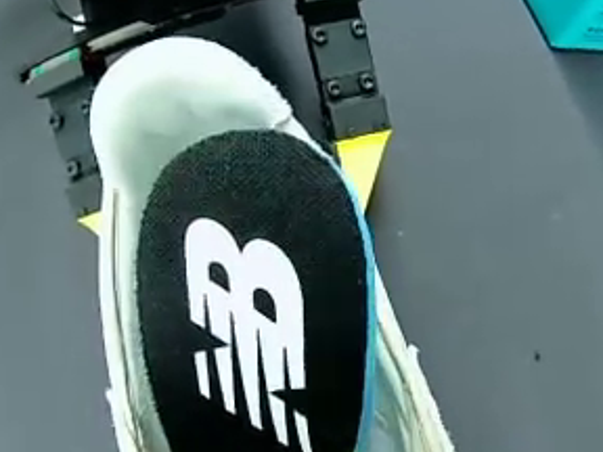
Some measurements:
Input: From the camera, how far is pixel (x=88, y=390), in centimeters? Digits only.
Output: 18.9
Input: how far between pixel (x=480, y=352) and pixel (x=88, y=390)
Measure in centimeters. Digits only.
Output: 18.9
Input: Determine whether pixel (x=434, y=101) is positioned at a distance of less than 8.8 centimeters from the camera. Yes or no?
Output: No
